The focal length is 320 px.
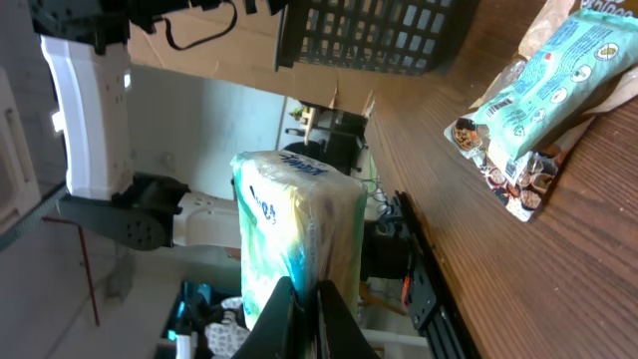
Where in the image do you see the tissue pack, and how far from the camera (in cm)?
(297,234), 9.1 cm

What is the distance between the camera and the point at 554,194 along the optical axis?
28.6 cm

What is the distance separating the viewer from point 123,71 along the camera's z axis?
35.7 cm

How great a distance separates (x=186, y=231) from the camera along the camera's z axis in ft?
1.346

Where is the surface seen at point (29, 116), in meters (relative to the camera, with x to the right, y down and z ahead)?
(-2.450, -0.528, 2.735)

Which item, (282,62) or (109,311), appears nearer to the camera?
(282,62)

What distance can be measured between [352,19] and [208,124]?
3.589 m

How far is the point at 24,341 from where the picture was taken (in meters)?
2.846

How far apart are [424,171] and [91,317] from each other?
168.54 inches

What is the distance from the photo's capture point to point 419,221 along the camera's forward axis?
20.58 inches

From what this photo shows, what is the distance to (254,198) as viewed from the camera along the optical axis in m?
0.119

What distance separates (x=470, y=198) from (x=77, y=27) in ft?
1.533

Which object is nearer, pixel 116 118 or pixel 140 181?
pixel 116 118

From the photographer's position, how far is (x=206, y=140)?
3837mm

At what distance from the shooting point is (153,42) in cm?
78.2

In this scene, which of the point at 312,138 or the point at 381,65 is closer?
the point at 381,65

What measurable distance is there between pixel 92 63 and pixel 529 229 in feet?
1.509

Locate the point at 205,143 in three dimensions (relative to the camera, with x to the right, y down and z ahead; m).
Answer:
(-1.311, -0.415, 3.847)
